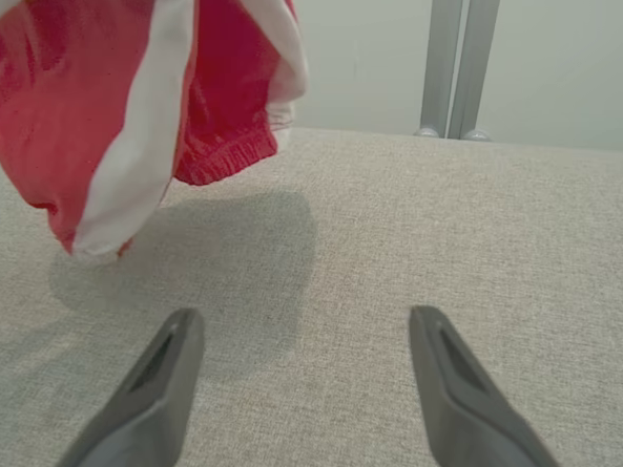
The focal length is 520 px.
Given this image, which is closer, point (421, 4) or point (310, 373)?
point (310, 373)

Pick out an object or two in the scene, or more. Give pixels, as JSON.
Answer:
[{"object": "garment", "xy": [118, 41]}]

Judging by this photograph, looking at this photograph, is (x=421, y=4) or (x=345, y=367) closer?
(x=345, y=367)

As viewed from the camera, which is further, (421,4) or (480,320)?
(421,4)

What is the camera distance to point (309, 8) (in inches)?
26.86

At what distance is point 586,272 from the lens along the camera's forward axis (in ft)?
0.927

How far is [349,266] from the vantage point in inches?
11.39

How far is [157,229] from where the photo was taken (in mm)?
324

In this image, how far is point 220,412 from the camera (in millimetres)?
217

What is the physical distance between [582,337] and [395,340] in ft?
0.286

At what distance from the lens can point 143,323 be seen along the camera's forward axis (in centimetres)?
25.9

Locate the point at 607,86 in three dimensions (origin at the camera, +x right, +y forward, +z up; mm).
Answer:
(356, 654, 176)

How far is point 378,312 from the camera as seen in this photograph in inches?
10.25

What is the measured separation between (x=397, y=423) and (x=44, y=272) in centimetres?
21.7

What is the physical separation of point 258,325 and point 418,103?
1.782ft

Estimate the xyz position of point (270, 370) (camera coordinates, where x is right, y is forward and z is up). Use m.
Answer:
(-0.019, 0.233, -0.063)

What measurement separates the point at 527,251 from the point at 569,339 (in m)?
0.067

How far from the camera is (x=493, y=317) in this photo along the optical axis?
25.7 centimetres
